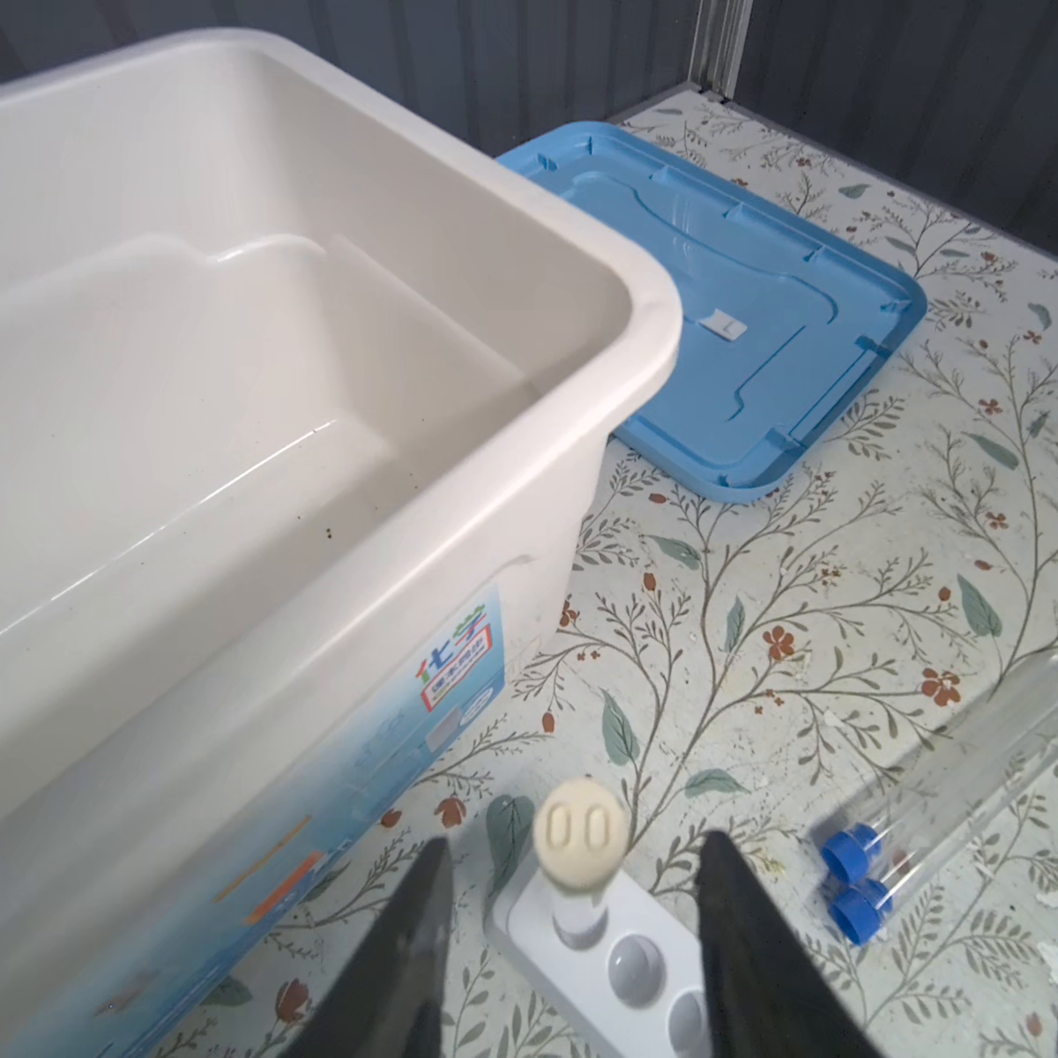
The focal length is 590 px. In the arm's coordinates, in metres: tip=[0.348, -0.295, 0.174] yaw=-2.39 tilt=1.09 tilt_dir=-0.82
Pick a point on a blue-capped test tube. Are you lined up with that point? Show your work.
Blue-capped test tube: pixel (911, 824)
Going straight down, the gripper lands at: (568, 872)
Gap right in the picture ~ 0.142 m
Gap up in the picture ~ 0.035 m
Picture right, in the arm's axes = (cos(yaw), sin(yaw)) = (cos(-2.39), sin(-2.39)) = (-0.731, -0.683)
Picture up, in the arm's axes = (-sin(yaw), cos(yaw)) = (0.683, -0.731)
Move = gap right * picture right + gap up * picture up = 0.142 * (-0.731, -0.683) + 0.035 * (0.683, -0.731) = (-0.080, -0.123) m
Goal = tip + move = (0.348, -0.295) + (-0.080, -0.123) = (0.268, -0.418) m
Length of the move = sqrt((-0.080)**2 + (-0.123)**2) = 0.147 m
Lined up (within 0.02 m)? 0.147 >= 0.02, so no
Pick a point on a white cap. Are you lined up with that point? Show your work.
White cap: pixel (582, 817)
Going straight down, the gripper lands at: (568, 872)
Gap right in the picture ~ 0.002 m
Gap up in the picture ~ 0.006 m
Picture right, in the arm's axes = (cos(yaw), sin(yaw)) = (cos(-2.39), sin(-2.39)) = (-0.731, -0.683)
Picture up, in the arm's axes = (-sin(yaw), cos(yaw)) = (0.683, -0.731)
Move = gap right * picture right + gap up * picture up = 0.002 * (-0.731, -0.683) + 0.006 * (0.683, -0.731) = (0.003, -0.006) m
Goal = tip + move = (0.348, -0.295) + (0.003, -0.006) = (0.351, -0.301) m
Length of the move = sqrt(0.003**2 + (-0.006)**2) = 0.007 m
Lined up (within 0.02 m)? 0.007 < 0.02, so yes
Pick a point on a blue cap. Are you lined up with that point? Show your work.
Blue cap: pixel (852, 846)
Going straight down, the gripper lands at: (568, 872)
Gap right in the picture ~ 0.112 m
Gap up in the picture ~ 0.026 m
Picture right, in the arm's axes = (cos(yaw), sin(yaw)) = (cos(-2.39), sin(-2.39)) = (-0.731, -0.683)
Picture up, in the arm's axes = (-sin(yaw), cos(yaw)) = (0.683, -0.731)
Move = gap right * picture right + gap up * picture up = 0.112 * (-0.731, -0.683) + 0.026 * (0.683, -0.731) = (-0.064, -0.096) m
Goal = tip + move = (0.348, -0.295) + (-0.064, -0.096) = (0.284, -0.391) m
Length of the move = sqrt((-0.064)**2 + (-0.096)**2) = 0.115 m
Lined up (within 0.02 m)? 0.115 >= 0.02, so no
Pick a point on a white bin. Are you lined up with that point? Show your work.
White bin: pixel (188, 372)
Going straight down, the gripper lands at: (568, 872)
Gap right in the picture ~ -0.175 m
Gap up in the picture ~ 0.205 m
Picture right, in the arm's axes = (cos(yaw), sin(yaw)) = (cos(-2.39), sin(-2.39)) = (-0.731, -0.683)
Picture up, in the arm's axes = (-sin(yaw), cos(yaw)) = (0.683, -0.731)
Move = gap right * picture right + gap up * picture up = -0.175 * (-0.731, -0.683) + 0.205 * (0.683, -0.731) = (0.268, -0.030) m
Goal = tip + move = (0.348, -0.295) + (0.268, -0.030) = (0.616, -0.325) m
Length of the move = sqrt(0.268**2 + (-0.030)**2) = 0.270 m
Lined up (within 0.02 m)? 0.270 >= 0.02, so no
